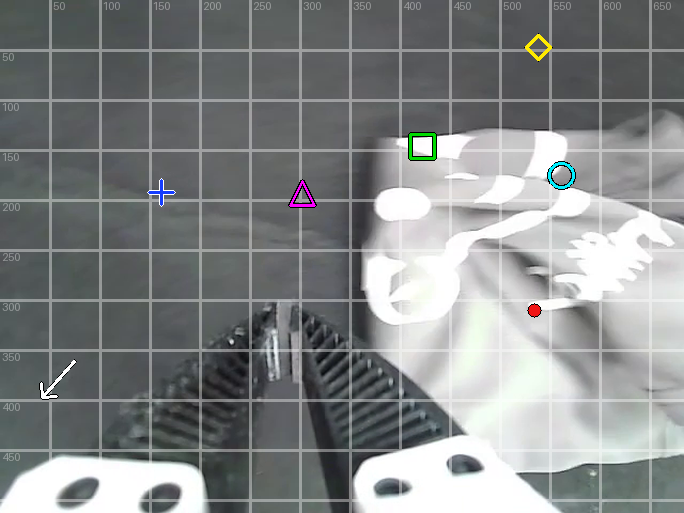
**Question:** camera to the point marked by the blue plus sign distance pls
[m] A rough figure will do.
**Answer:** 0.18 meters

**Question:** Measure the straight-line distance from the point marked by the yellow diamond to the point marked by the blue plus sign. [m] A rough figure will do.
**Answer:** 0.14 meters

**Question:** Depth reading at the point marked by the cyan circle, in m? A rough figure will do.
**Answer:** 0.18 meters

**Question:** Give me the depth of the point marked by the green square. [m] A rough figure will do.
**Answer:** 0.18 meters

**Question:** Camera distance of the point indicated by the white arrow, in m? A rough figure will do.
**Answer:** 0.20 meters

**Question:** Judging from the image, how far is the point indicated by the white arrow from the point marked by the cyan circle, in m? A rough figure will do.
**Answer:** 0.23 meters

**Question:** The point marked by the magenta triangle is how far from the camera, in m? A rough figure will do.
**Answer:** 0.18 meters

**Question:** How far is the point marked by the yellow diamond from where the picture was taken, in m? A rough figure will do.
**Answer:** 0.17 meters

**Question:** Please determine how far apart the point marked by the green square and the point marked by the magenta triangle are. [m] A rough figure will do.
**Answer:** 0.05 meters

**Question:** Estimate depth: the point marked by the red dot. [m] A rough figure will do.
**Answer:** 0.18 meters

